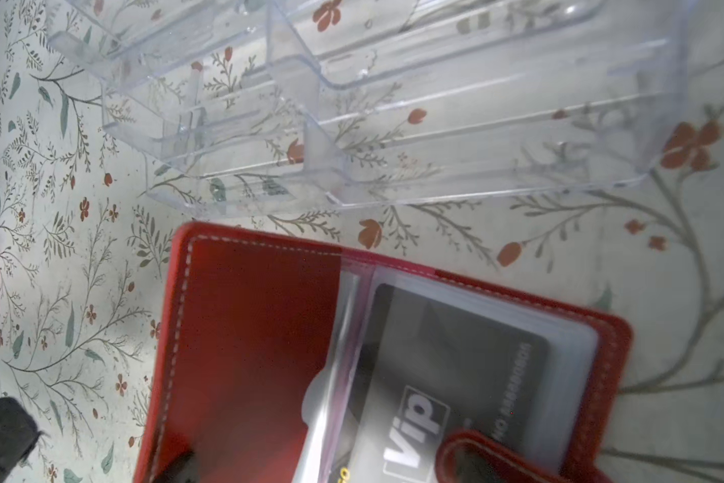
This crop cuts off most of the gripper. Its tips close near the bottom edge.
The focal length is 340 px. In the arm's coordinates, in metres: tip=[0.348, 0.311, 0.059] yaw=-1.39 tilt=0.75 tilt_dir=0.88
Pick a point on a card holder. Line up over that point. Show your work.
Card holder: at (249, 348)
Going straight down, the gripper lands at: (380, 438)
Gap right in the image ≈ -0.024 m
Gap up in the image ≈ 0.032 m
Image right, in the arm's axes = (cos(yaw), sin(yaw)) = (cos(-1.39), sin(-1.39)) = (0.180, -0.984)
Image up, in the arm's axes = (-sin(yaw), cos(yaw)) = (0.984, 0.180)
Move = gap right * image right + gap up * image up = -0.024 * (0.180, -0.984) + 0.032 * (0.984, 0.180) = (0.027, 0.029) m
Goal = tip + move = (0.348, 0.311) + (0.027, 0.029) = (0.375, 0.340) m
Distance to move = sqrt(0.027^2 + 0.029^2) = 0.040 m
Already lined up (within 0.02 m)? 0.040 >= 0.02, so no
